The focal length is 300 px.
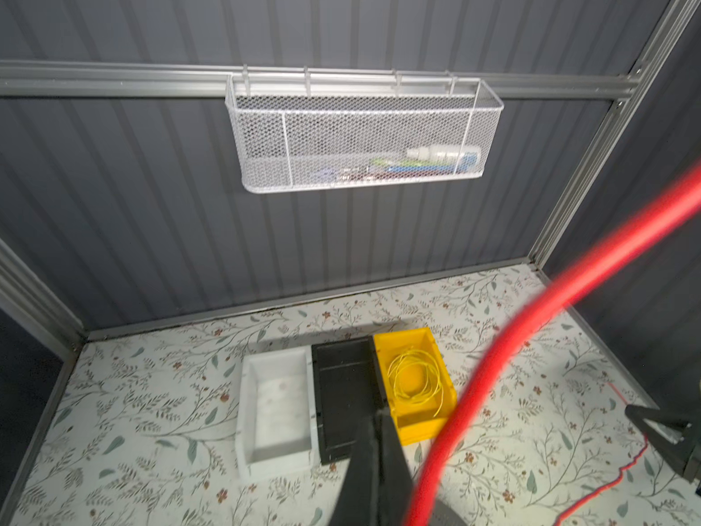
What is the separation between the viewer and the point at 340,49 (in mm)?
453

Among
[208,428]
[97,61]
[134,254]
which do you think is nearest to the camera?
[97,61]

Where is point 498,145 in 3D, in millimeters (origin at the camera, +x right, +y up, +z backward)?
(320, 237, -620)

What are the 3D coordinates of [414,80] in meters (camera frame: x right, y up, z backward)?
(0.105, 0.272, -0.471)

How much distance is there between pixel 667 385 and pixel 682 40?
2.097 feet

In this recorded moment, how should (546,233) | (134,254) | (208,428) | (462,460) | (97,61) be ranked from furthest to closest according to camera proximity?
(546,233), (134,254), (208,428), (462,460), (97,61)

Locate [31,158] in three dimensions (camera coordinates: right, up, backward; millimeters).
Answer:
(-460, 142, -476)

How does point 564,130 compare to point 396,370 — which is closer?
point 396,370

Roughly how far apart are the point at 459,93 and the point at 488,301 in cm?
48.1

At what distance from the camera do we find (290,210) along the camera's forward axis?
0.622 metres

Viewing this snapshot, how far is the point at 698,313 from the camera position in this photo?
0.521 meters

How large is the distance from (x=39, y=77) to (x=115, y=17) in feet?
0.377

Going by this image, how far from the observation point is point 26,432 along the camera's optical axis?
1.870 ft

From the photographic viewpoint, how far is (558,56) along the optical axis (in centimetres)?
51.8

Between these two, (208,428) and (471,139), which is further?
(208,428)

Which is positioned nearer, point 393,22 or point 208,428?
point 393,22

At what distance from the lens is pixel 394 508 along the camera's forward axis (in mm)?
61

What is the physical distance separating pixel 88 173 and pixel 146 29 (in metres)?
0.232

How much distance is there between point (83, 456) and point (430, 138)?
73.4 cm

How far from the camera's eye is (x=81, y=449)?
539 mm

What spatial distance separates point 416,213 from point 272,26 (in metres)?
0.426

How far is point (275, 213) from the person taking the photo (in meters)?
0.621

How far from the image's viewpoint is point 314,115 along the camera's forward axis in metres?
0.377
